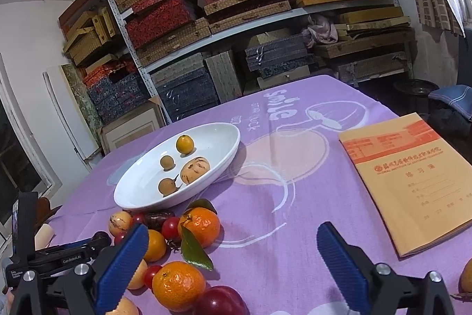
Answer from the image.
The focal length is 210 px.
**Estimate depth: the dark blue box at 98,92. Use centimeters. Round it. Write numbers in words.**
one hundred forty-eight centimetres

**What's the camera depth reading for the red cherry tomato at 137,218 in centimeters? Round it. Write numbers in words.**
twenty-eight centimetres

